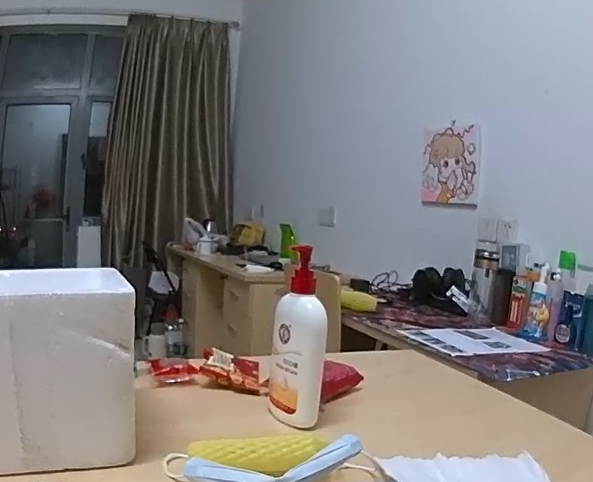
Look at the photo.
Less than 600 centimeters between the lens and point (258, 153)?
yes

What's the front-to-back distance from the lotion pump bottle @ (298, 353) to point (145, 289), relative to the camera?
268 centimeters

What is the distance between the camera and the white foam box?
31 centimeters

